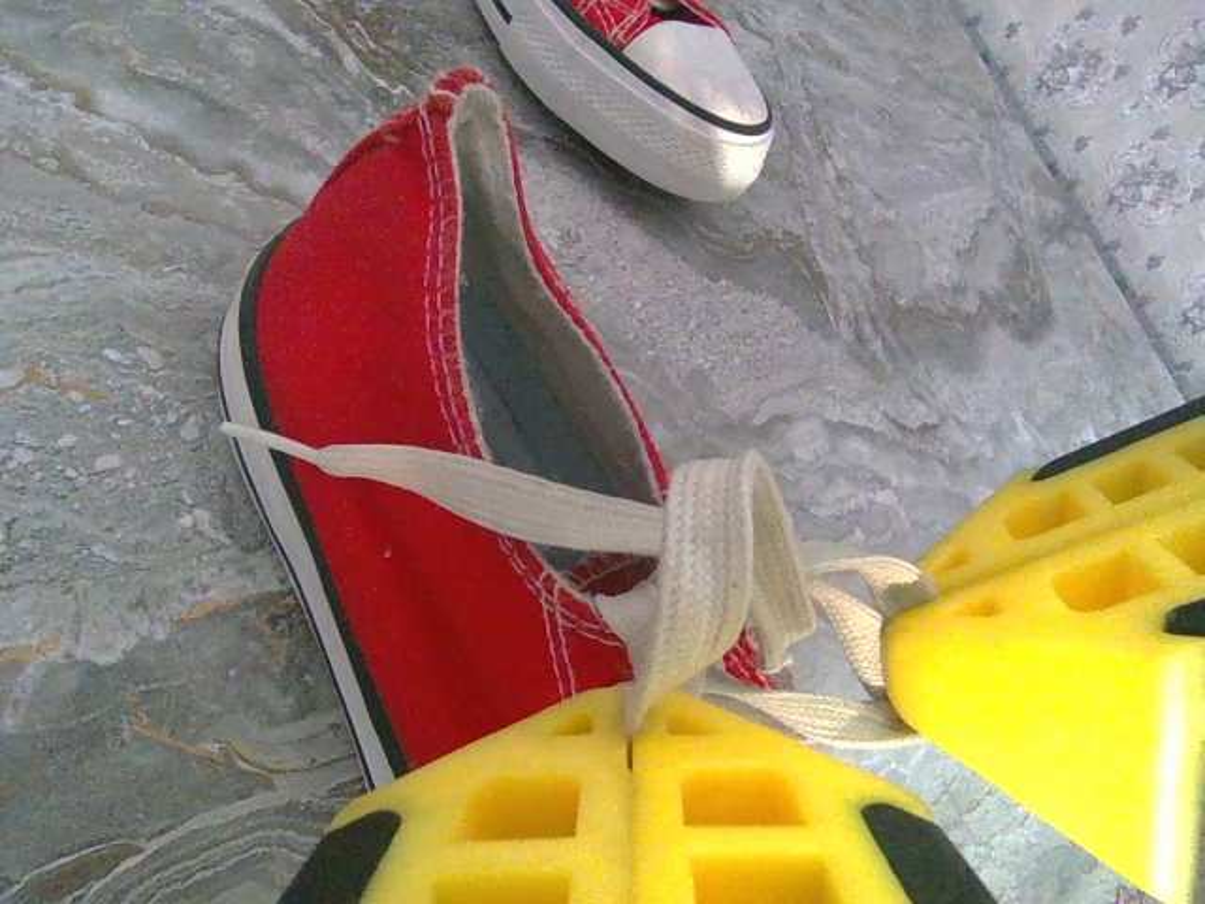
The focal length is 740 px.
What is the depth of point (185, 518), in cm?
14.2
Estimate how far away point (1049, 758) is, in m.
0.088
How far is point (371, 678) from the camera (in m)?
0.130
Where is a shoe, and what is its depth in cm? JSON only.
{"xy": [650, 76], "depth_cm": 22.4}
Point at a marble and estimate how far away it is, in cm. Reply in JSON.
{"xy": [900, 321], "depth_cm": 33.7}
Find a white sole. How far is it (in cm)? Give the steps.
Location: (680, 151)
Edge pixels: (492, 30), (753, 177)
Apparent size = √((753 - 492)² + (177 - 30)²) = 300 px
Actual size ≈ 9.8 cm
Depth = focal length × actual size / apparent size = 740 × 9.8 / 300 = 24.2 cm
